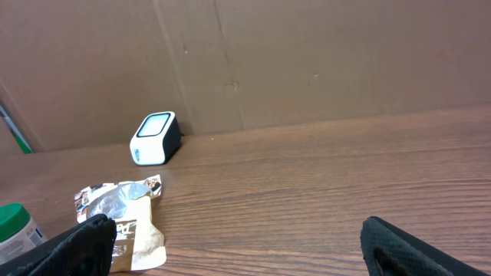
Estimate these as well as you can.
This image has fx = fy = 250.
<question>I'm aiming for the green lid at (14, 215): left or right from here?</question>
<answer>left</answer>
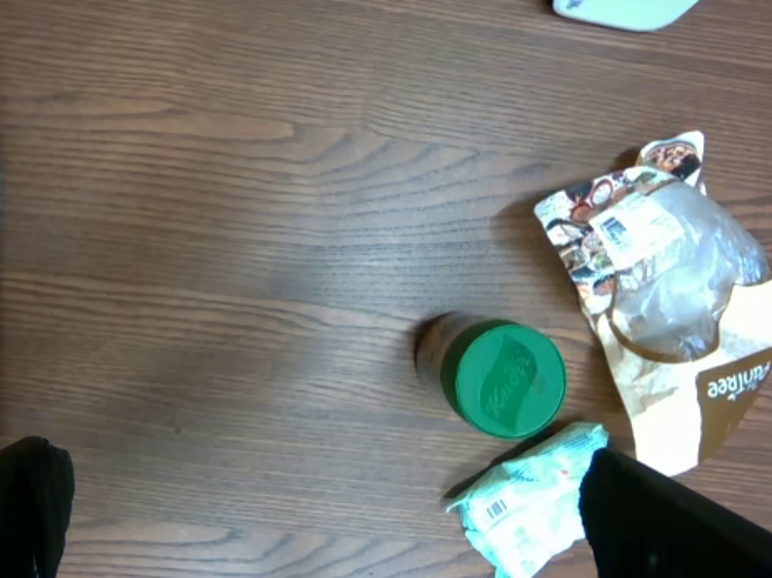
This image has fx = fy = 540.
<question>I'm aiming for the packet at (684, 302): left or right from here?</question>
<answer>right</answer>
